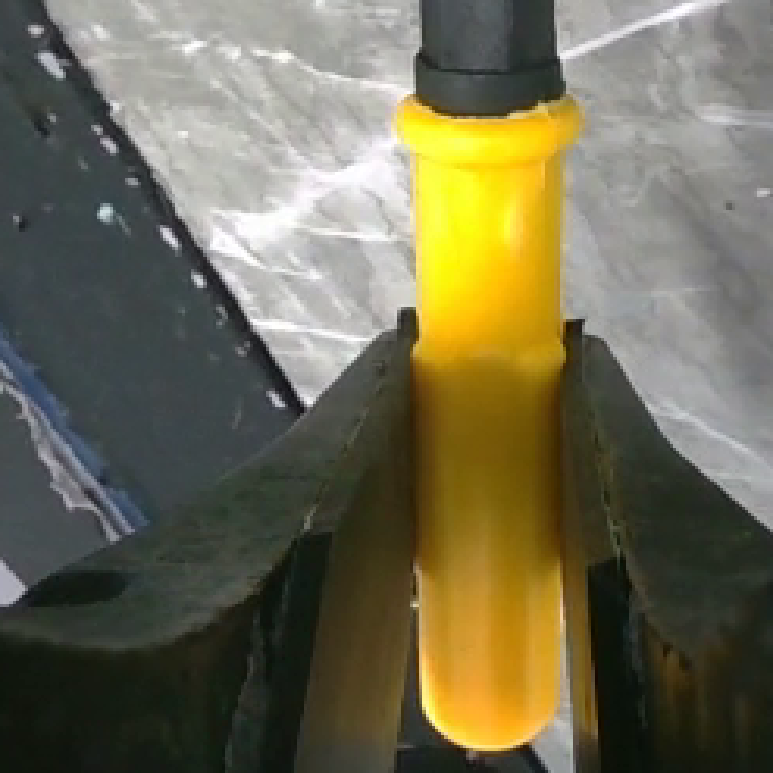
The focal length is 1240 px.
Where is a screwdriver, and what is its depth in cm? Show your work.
Location: (486, 123)
Edges: (402, 106), (577, 112)
Size in pixels = √((577 − 402)² + (112 − 106)²) = 175 px
Physical size ≈ 1.8 cm
Depth = focal length × physical size ÷ size in pixels = 1240 × 1.8 ÷ 175 = 12.8 cm
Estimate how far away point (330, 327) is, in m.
0.235
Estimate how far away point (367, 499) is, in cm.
9.4
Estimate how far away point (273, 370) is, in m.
0.248
